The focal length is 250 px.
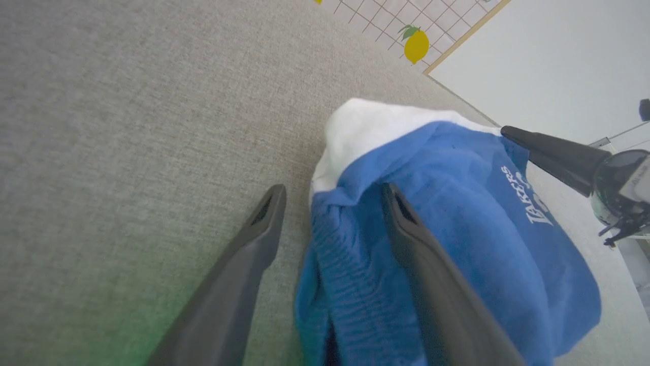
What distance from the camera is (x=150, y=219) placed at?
85 millimetres

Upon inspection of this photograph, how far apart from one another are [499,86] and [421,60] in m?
0.491

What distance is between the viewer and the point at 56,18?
3.81 inches

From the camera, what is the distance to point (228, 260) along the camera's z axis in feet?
0.230

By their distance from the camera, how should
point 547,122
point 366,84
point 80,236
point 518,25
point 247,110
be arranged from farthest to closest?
point 547,122, point 518,25, point 366,84, point 247,110, point 80,236

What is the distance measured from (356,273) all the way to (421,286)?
0.031 meters

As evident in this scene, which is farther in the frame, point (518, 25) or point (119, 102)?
point (518, 25)

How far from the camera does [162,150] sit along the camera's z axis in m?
0.096

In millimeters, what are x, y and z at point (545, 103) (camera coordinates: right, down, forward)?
(973, -300, 1045)

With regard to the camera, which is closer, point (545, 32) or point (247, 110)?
point (247, 110)

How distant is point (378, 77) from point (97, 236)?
205 mm

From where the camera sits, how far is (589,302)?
0.490 feet

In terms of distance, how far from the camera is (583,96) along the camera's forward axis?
3.242 ft

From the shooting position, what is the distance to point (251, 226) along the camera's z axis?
0.274 ft

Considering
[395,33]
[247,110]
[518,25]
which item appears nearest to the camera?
[247,110]

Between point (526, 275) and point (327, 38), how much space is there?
19.8 centimetres

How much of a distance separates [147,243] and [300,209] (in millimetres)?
59

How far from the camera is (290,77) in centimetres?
15.0

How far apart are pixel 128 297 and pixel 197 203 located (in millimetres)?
36

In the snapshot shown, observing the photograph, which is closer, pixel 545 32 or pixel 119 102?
pixel 119 102

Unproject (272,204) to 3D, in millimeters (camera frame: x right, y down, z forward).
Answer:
(-19, 12, 94)

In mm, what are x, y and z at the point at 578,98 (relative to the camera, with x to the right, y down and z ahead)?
(1091, -314, 1003)

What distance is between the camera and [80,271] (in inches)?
2.78
